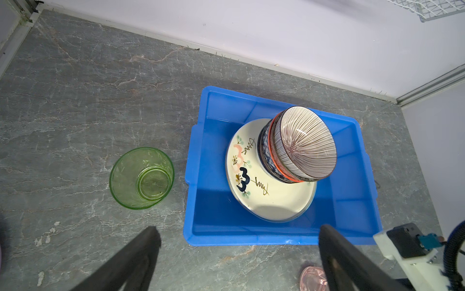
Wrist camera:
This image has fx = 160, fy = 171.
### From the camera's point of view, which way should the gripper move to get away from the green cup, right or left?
Right

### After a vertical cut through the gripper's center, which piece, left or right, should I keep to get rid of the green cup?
Right

